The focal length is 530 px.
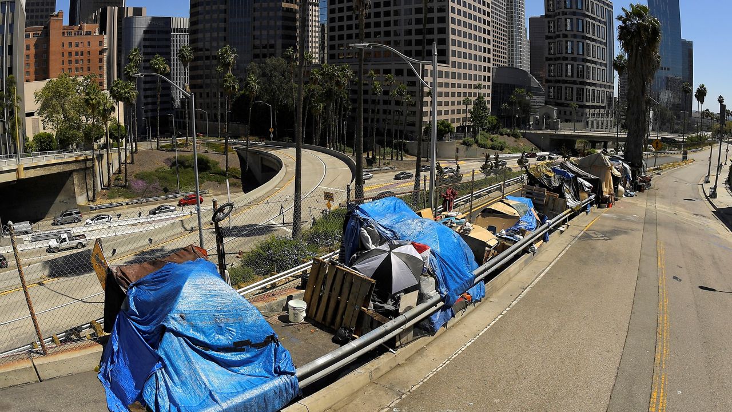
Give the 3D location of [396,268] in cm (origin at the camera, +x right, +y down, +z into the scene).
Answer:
(61, 126, 1063)

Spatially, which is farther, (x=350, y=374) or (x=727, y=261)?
(x=727, y=261)

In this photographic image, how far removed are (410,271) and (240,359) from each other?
4324mm

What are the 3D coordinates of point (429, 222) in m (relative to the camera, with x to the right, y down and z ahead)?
(1.51, 0.40, 12.62)

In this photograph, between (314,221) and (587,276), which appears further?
(314,221)

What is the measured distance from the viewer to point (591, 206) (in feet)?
92.6

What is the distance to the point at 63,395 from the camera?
7969 mm

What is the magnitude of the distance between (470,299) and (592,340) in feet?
8.84

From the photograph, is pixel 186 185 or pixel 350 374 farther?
pixel 186 185

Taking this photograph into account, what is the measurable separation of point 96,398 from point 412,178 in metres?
58.6

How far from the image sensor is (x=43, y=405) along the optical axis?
25.1ft

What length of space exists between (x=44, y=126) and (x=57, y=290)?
208 feet

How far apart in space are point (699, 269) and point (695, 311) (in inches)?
218

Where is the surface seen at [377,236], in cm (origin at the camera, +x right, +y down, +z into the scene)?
(25, 68, 1204)

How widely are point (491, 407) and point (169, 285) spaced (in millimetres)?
5357

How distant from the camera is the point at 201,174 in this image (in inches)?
3132

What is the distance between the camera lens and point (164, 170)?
7825 cm

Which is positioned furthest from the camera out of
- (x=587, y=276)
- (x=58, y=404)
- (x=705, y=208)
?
(x=705, y=208)

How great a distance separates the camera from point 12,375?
827 centimetres

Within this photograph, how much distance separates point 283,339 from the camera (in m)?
9.98

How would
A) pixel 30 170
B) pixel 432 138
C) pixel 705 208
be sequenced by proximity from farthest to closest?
1. pixel 30 170
2. pixel 705 208
3. pixel 432 138

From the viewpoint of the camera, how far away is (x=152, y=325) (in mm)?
7629

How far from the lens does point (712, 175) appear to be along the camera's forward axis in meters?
63.8
